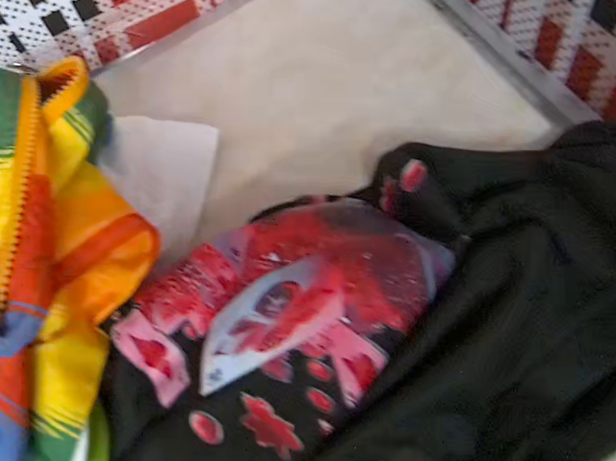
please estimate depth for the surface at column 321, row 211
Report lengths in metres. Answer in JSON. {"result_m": 0.281}
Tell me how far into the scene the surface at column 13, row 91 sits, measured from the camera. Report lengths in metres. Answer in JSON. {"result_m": 0.241}
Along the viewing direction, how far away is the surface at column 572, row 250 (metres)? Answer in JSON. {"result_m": 0.287}
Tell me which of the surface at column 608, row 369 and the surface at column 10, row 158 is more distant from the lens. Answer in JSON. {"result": "surface at column 608, row 369"}
